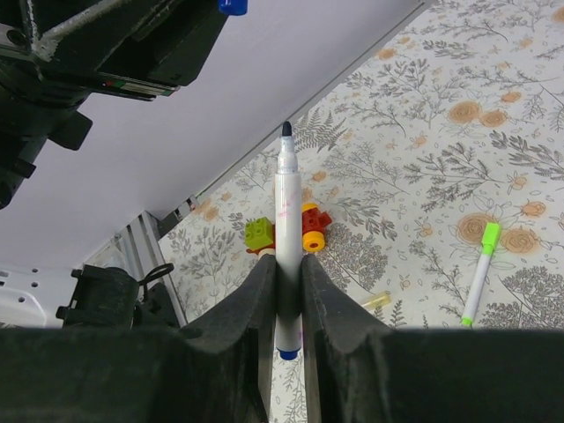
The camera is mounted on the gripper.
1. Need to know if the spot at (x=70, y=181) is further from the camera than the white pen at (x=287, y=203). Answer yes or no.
yes
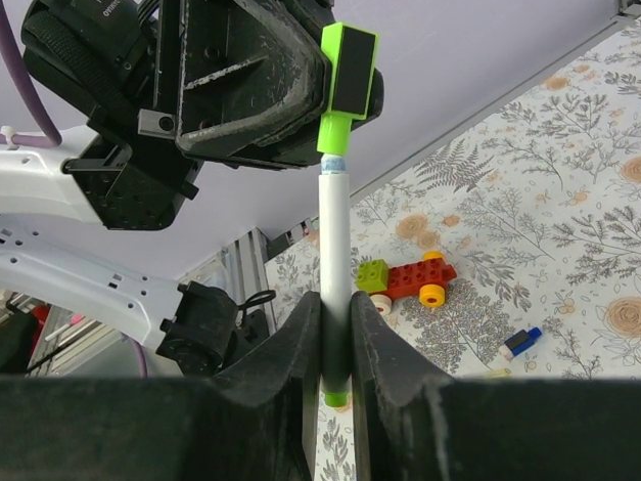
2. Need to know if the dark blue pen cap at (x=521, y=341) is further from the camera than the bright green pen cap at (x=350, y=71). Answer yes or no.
yes
